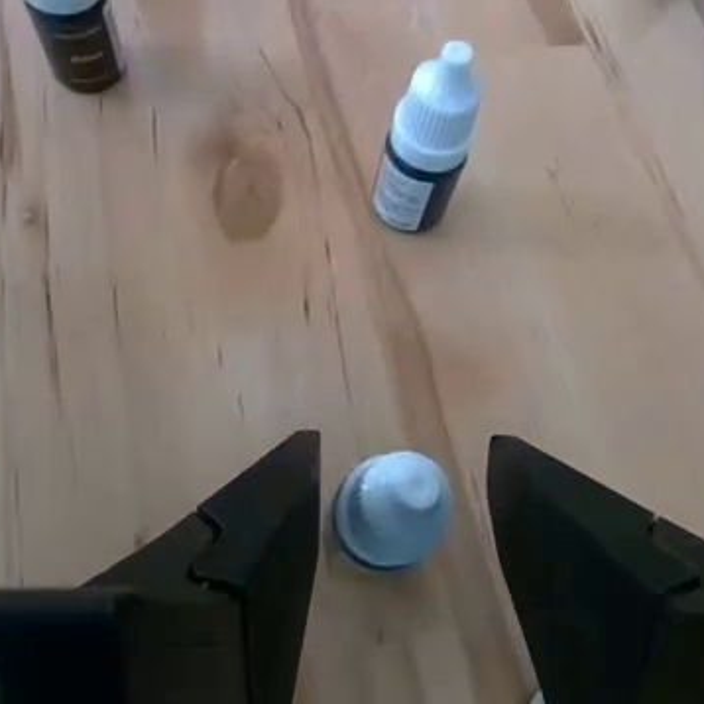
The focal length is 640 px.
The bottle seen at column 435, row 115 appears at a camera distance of 125 millimeters.
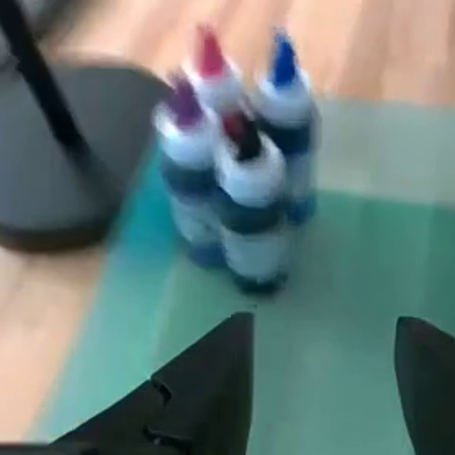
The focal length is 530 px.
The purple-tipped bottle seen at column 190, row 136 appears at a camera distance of 243 millimeters.
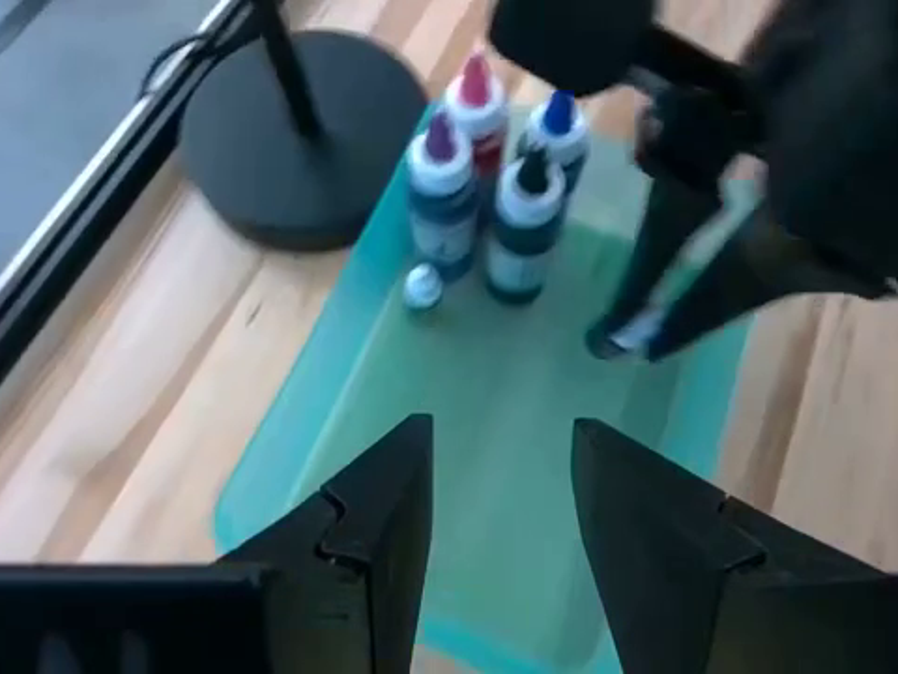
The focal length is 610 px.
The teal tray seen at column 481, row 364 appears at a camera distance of 338 millimeters.
